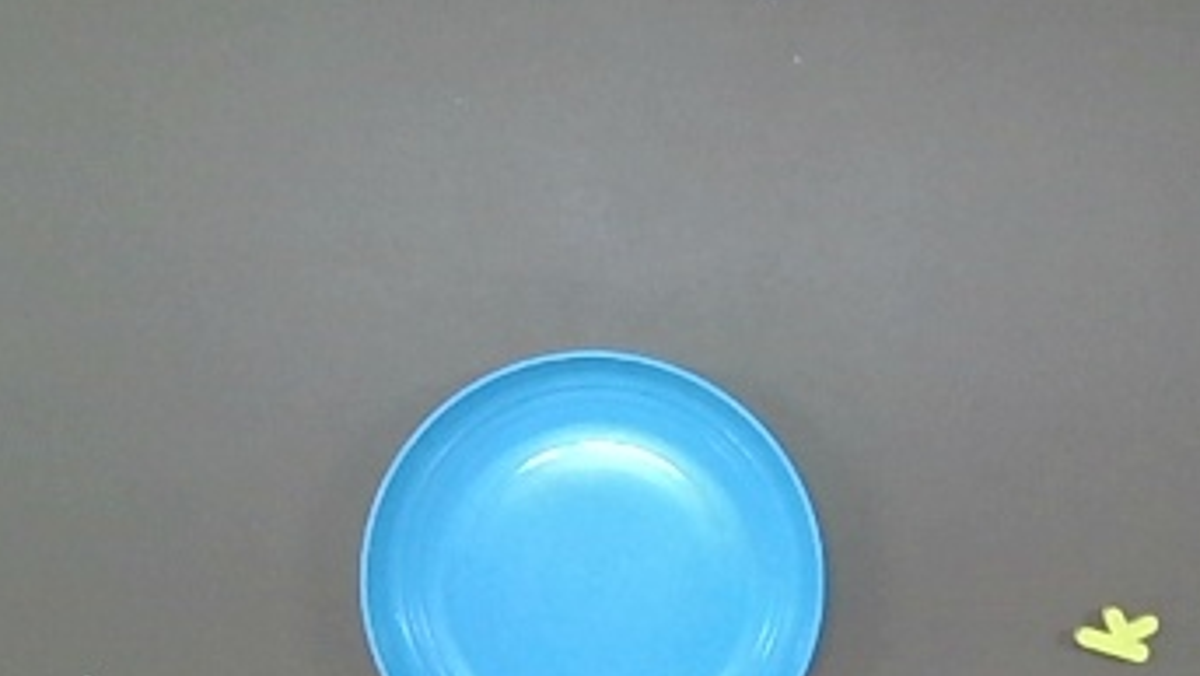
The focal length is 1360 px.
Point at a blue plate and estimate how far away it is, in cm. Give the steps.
Position in the image: (593, 576)
Opposite edges: (362, 581), (827, 581)
Span in pixels = 827 - 362 = 465 px
Physical span ≈ 19.8 cm
Distance from the camera = focal length · physical span / span in pixels = 1360 · 19.8 / 465 = 57.9 cm
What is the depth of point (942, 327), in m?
0.605
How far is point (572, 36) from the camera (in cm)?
59.6
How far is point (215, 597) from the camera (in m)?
0.600
